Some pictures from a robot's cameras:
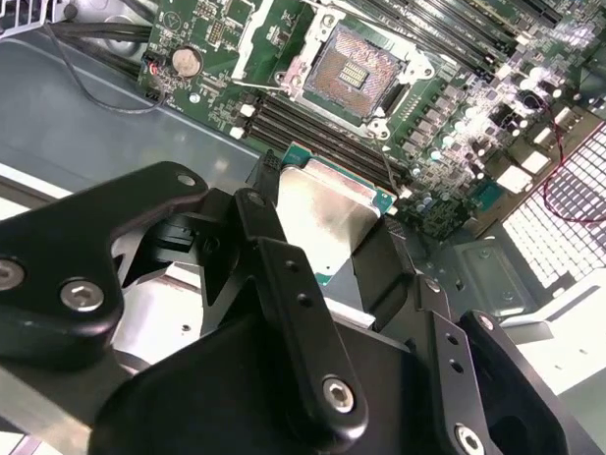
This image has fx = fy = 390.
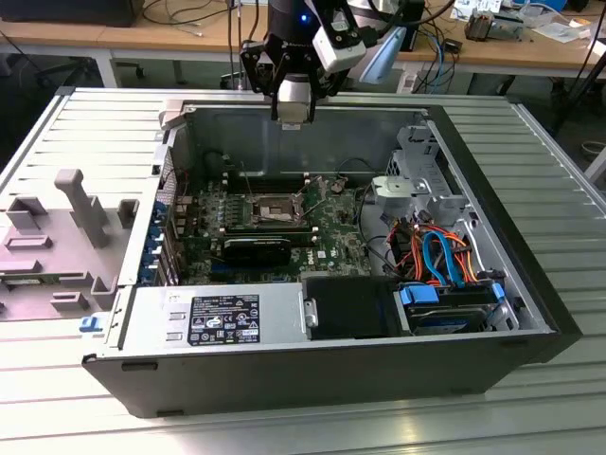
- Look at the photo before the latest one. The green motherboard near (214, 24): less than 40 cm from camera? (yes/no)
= yes
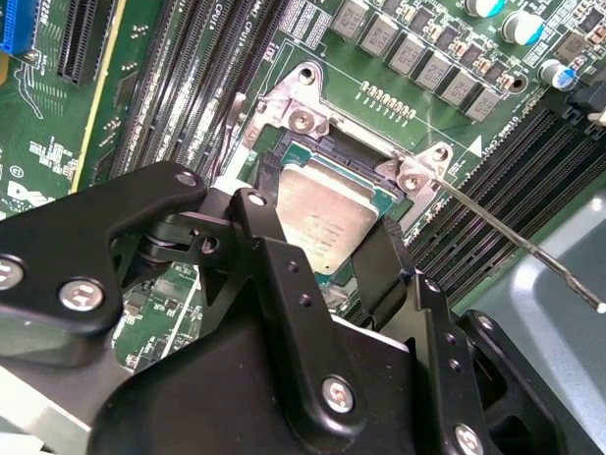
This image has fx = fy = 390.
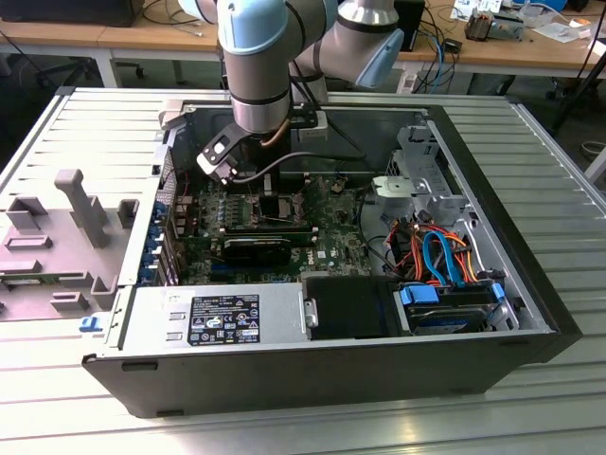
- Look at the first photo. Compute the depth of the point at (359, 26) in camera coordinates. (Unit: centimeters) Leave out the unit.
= 26.8
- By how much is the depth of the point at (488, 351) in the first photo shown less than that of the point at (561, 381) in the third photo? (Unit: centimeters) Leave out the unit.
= 2.9
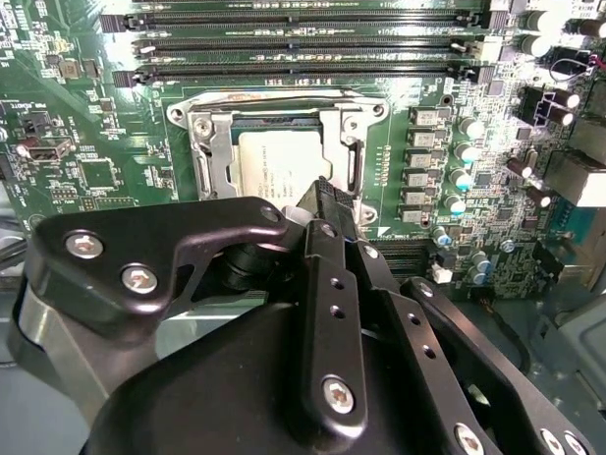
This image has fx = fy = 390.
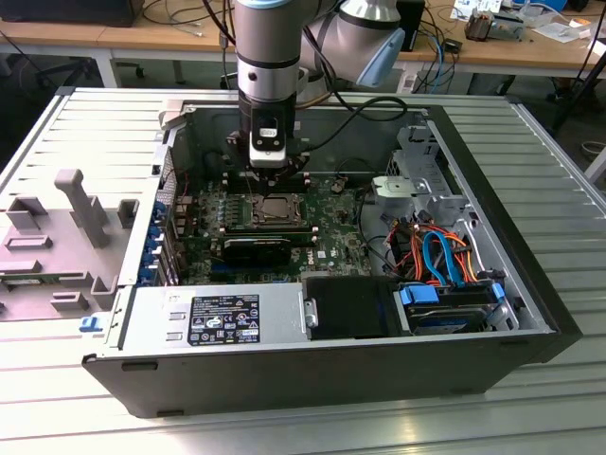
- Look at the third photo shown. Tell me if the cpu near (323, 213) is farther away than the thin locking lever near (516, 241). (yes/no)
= yes
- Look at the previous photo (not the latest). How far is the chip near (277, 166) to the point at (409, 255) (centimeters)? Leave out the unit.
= 9.4
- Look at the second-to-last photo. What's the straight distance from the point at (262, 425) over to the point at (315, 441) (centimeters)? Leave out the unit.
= 0.9
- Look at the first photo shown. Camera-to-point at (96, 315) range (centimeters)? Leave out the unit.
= 6.1
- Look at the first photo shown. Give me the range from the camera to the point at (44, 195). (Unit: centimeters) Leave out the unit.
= 18.0
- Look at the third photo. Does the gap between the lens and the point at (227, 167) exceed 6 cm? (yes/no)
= yes
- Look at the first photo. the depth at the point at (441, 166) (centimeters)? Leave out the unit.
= 33.2
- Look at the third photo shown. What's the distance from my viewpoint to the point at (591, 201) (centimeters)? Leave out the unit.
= 15.3
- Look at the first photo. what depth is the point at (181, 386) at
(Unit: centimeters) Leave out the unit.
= 6.1
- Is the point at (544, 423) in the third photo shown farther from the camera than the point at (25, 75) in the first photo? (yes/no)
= no
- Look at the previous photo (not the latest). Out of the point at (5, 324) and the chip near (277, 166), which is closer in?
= chip near (277, 166)
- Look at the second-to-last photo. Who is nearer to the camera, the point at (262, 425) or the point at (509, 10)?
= point at (262, 425)
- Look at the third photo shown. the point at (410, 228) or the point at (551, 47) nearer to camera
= point at (551, 47)
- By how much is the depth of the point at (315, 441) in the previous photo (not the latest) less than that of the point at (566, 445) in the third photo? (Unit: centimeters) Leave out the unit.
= 2.2
